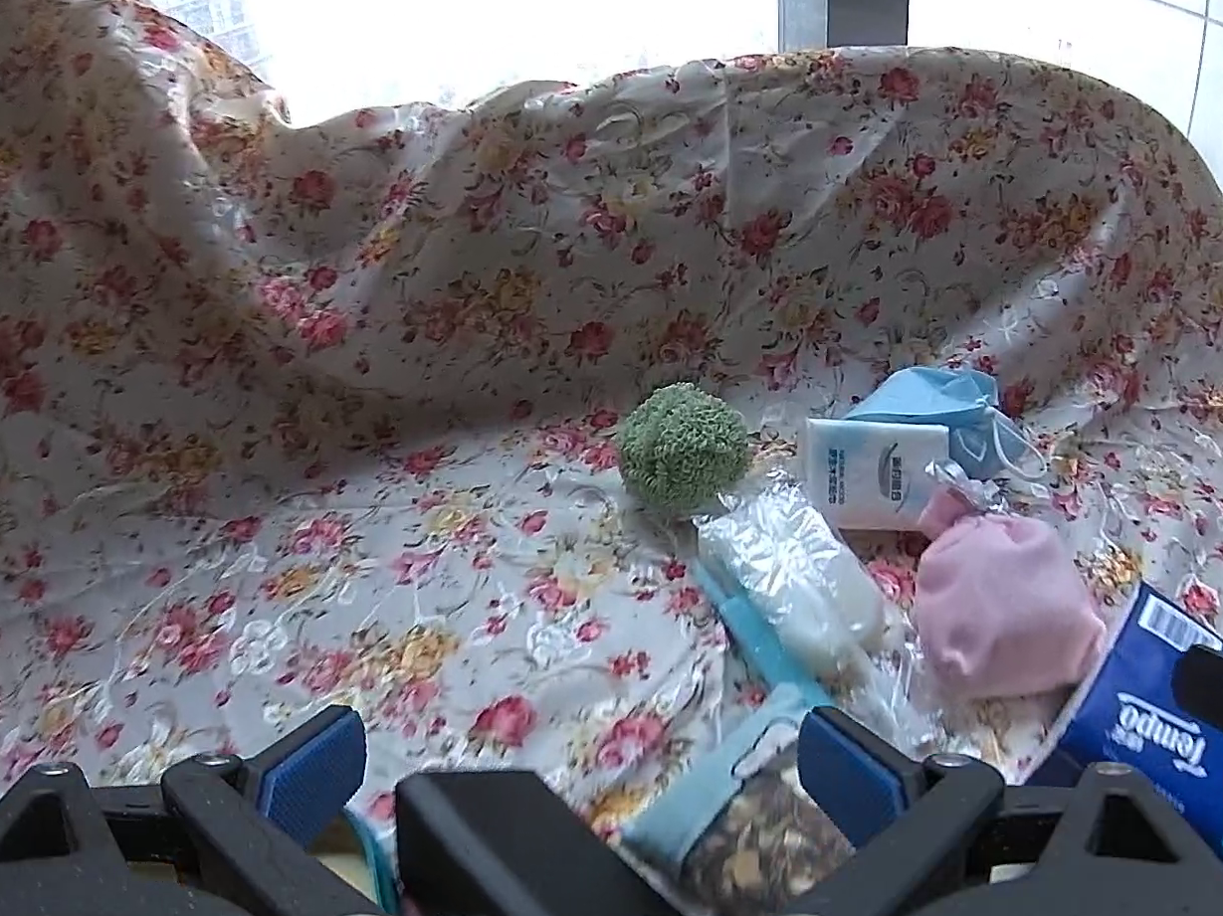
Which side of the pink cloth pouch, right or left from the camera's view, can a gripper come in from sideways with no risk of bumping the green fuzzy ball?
right
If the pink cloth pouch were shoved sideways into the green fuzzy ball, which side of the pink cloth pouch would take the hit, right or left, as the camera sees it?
left
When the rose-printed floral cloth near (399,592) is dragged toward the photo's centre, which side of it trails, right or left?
left
